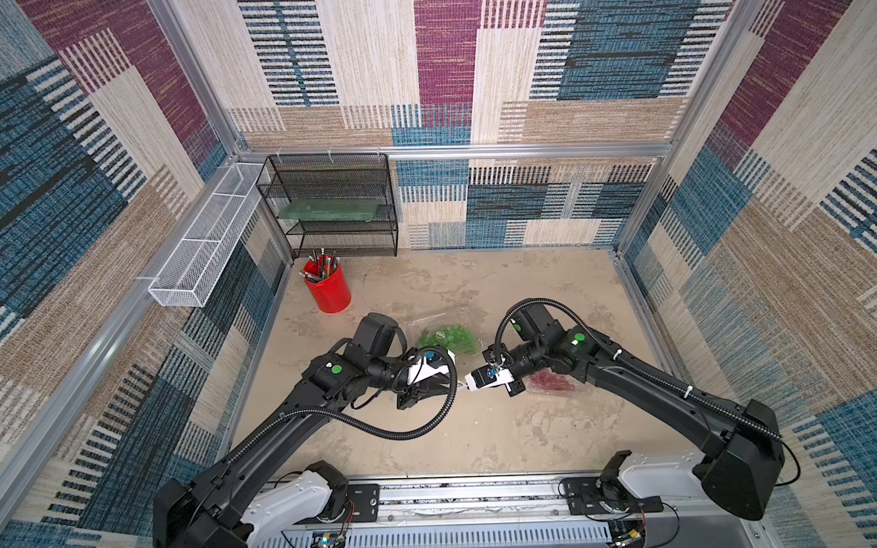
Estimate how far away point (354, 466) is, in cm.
80.4
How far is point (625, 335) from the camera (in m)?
1.02
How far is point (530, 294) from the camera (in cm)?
111.4
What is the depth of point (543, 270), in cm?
118.3
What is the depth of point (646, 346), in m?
1.00
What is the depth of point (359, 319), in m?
1.06
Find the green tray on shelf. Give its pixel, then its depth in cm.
(304, 209), 100.0 cm
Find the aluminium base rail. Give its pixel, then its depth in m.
(527, 511), 0.741 m
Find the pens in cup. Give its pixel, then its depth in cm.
(321, 267), 101.1 cm
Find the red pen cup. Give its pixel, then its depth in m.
(325, 279), 0.972 m
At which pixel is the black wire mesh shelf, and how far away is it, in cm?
(320, 202), 109.2 cm
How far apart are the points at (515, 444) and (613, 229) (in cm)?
82.0
